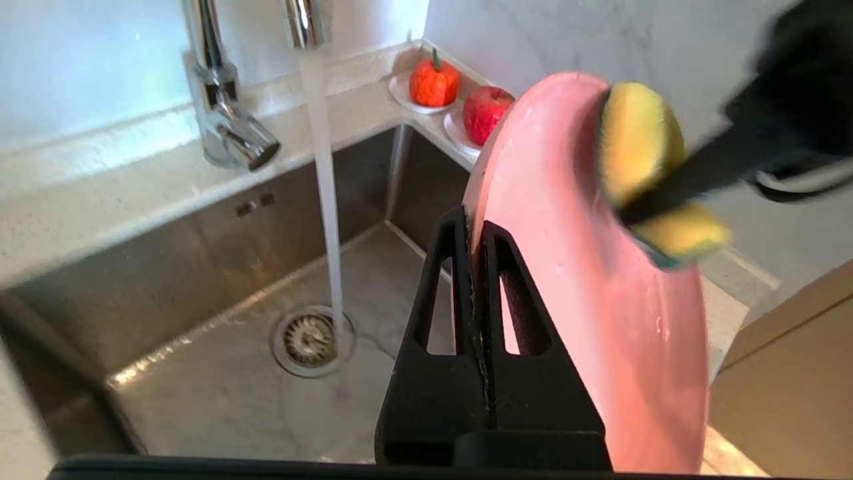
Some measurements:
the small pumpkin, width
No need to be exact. Around 7 centimetres, I'd say.
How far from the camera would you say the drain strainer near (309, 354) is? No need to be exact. Somewhere near 65 centimetres.
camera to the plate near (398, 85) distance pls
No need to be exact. Its depth is about 69 centimetres.
